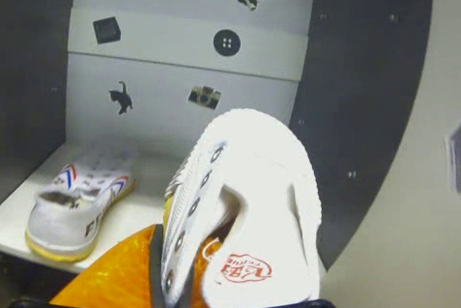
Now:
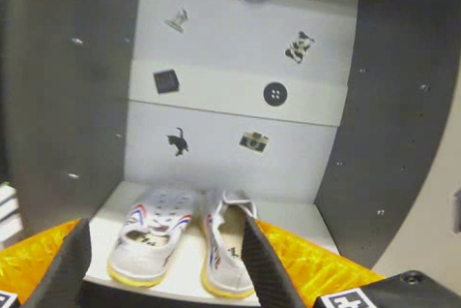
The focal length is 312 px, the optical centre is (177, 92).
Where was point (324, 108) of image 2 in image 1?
[282, 60]
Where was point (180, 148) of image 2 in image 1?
[123, 105]
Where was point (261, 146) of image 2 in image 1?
[213, 102]
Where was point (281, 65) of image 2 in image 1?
[233, 12]
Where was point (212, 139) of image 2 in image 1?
[158, 95]
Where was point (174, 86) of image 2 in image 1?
[115, 35]
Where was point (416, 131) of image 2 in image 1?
[389, 71]
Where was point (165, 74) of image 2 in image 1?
[105, 22]
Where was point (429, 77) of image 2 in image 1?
[401, 6]
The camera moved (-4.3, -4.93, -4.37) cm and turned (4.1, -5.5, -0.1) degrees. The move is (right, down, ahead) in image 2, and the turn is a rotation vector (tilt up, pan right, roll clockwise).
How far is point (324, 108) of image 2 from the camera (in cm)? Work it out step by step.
Same point in image 1: (282, 60)
Lens distortion: too large to triangulate
Depth by eye ≈ 45.7 cm
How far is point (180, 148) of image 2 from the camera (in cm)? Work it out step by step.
Same point in image 1: (123, 105)
Lens distortion: too large to triangulate
Depth by eye ≈ 51.1 cm
